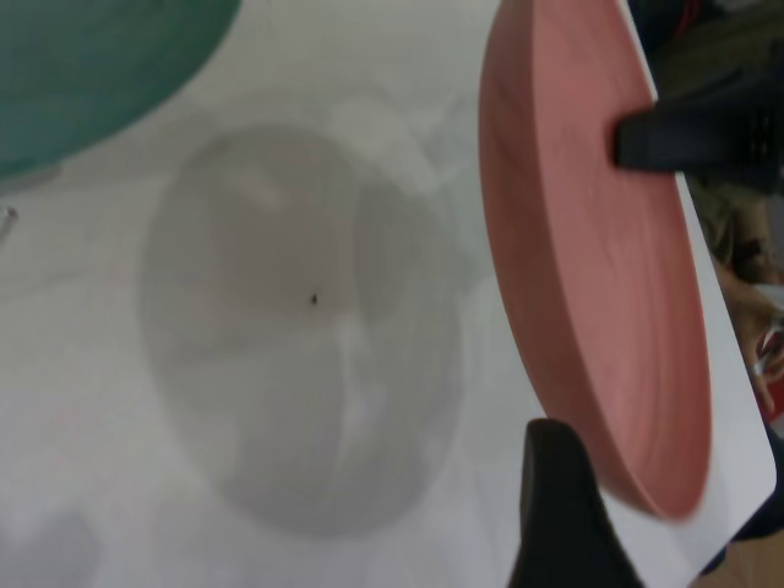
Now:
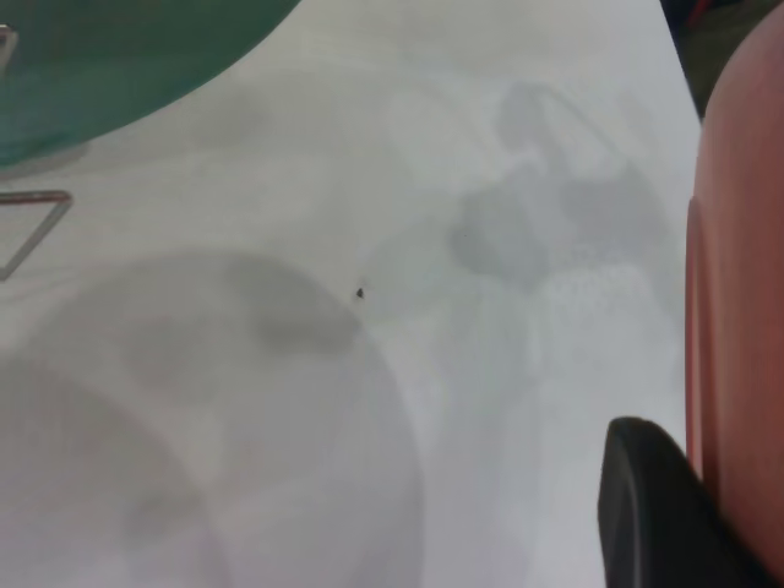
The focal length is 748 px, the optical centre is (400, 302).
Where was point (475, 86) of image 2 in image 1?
[434, 109]
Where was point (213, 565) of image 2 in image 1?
[170, 538]
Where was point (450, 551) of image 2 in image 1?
[397, 535]
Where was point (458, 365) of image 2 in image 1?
[411, 366]
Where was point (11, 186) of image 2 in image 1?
out of view
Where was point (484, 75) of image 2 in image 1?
[443, 99]
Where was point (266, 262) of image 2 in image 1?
[225, 271]
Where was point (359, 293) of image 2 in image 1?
[313, 299]
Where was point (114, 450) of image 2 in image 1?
[80, 435]
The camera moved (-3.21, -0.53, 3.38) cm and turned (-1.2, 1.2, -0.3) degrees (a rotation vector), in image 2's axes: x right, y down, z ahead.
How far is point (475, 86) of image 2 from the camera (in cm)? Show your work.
Match in image 1: (434, 109)
Lens distortion: small
Corrected for the turn = (434, 109) rotated by (1.2, -1.2, 0.3) degrees = (420, 92)
Disparity in x = 420 − 475 = -55 px
Pixels from centre = 420 − 400 = 20 px
Depth = (focal length × move right − pixels from centre × move ahead) / disparity = (748 × (-3.21) − 20 × 3.38) / (-55) = (-2401.08 − 67.6) / (-55) = -2468.68 / (-55) = 44.9 cm
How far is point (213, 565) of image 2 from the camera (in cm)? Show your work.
Match in image 1: (170, 538)
Lens distortion: small
Corrected for the turn = (170, 538) rotated by (1.2, -1.2, 0.3) degrees = (153, 521)
Disparity in x = 153 − 213 = -60 px
Pixels from centre = 153 − 400 = -247 px
Depth = (focal length × move right − pixels from centre × move ahead) / disparity = (748 × (-3.21) − (-247) × 3.38) / (-60) = (-2401.08 − (-834.86)) / (-60) = -1566.22 / (-60) = 26.1 cm
